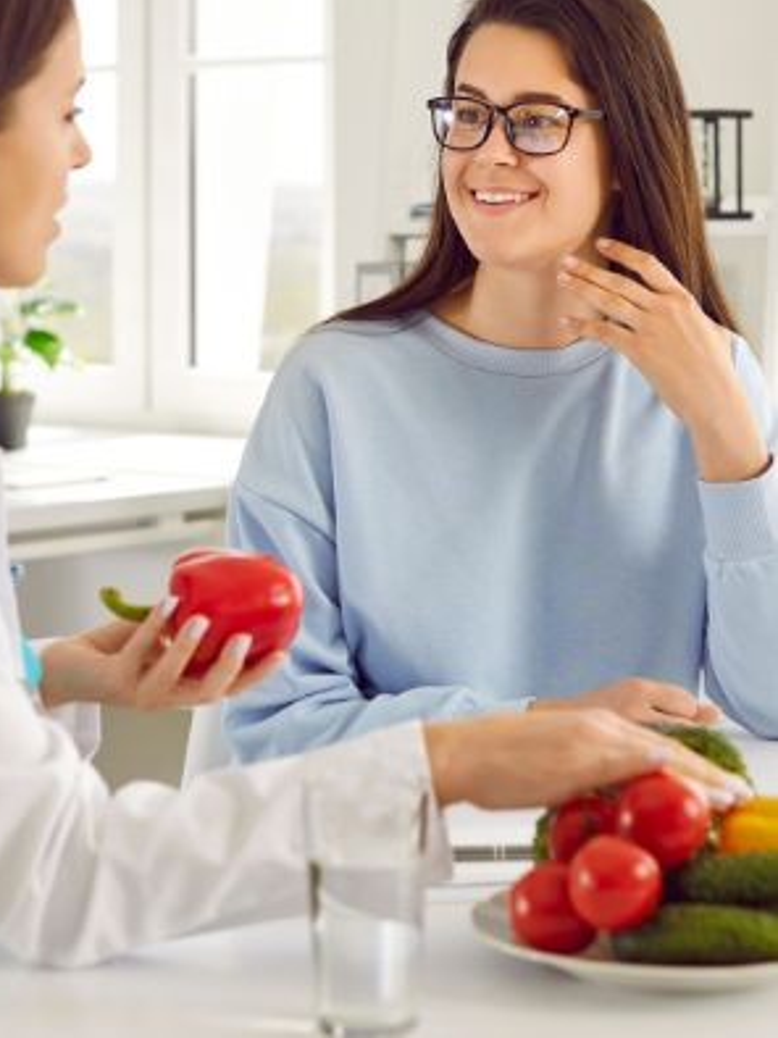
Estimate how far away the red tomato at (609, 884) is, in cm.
188.4
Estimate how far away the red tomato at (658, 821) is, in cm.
189.7
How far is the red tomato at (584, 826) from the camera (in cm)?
192.4
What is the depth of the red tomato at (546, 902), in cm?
191.5
